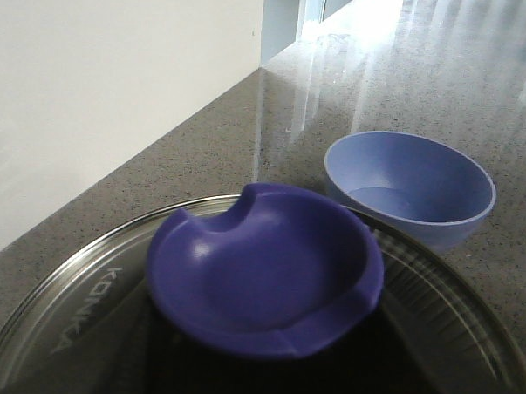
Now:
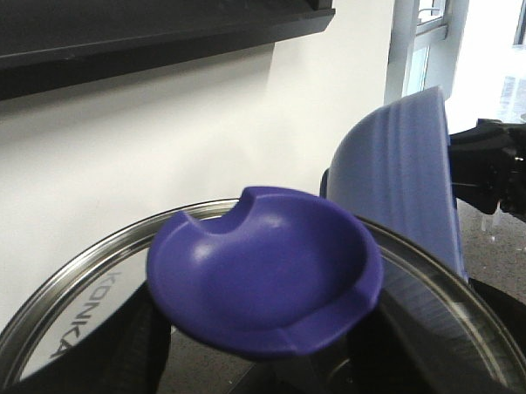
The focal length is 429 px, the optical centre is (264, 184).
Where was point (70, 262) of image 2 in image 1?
moved
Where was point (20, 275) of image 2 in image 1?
out of view
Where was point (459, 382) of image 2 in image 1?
on the gripper
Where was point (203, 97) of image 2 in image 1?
out of view
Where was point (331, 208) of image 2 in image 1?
moved
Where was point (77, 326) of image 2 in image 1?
on the gripper
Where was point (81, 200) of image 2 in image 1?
out of view
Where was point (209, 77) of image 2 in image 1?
out of view
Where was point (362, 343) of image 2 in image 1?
on the gripper
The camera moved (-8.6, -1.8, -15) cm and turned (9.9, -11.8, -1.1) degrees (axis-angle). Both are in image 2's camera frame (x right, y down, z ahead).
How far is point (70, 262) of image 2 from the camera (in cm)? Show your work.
Same point in image 1: it moved, so can't triangulate
Estimated depth ≈ 16.9 cm
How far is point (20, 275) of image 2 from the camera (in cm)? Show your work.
Same point in image 1: out of view, so can't triangulate
Estimated depth ≈ 30.9 cm
